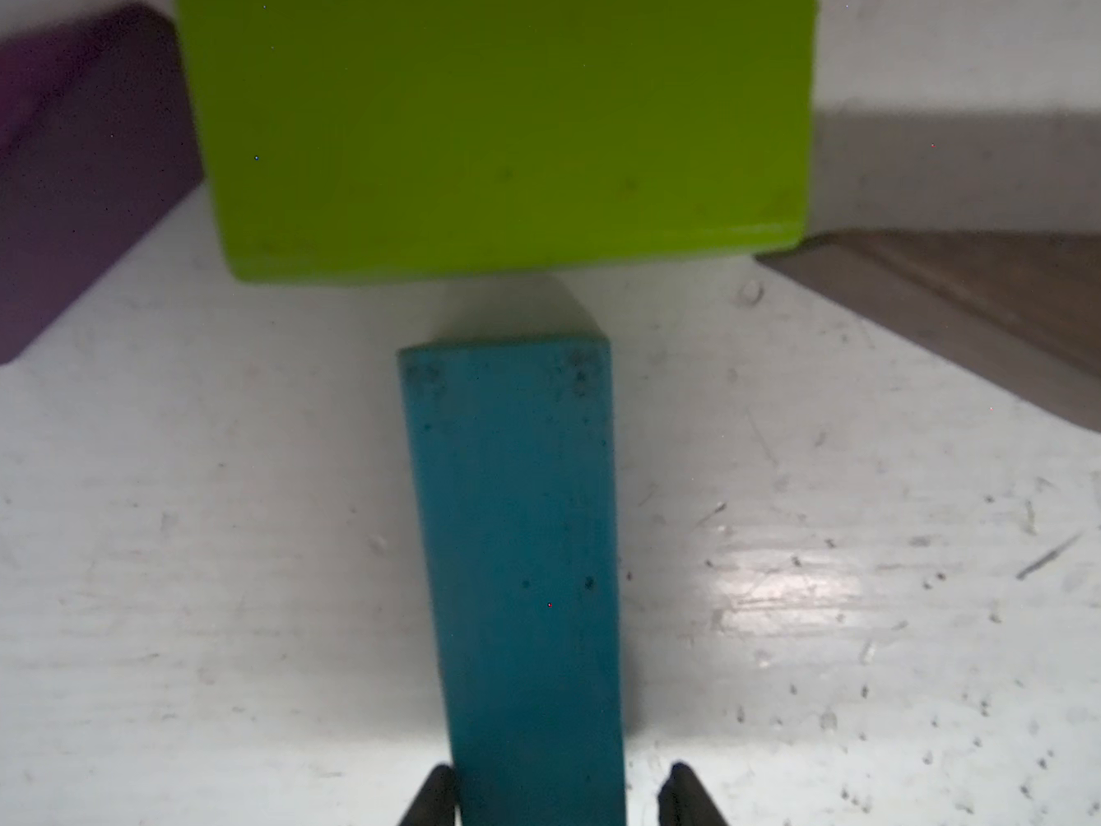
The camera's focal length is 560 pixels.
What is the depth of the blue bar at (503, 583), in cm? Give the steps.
Real size ≈ 2.8 cm
Opposite edges: (428, 587), (617, 578)
Size in pixels = √((617 - 428)² + (587 - 578)²) = 189 px
Depth = focal length · real size / size in pixels = 560 · 2.8 / 189 = 8.3 cm
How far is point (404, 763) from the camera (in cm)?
11.2
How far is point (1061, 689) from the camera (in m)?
0.101
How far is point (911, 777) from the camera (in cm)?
10.8
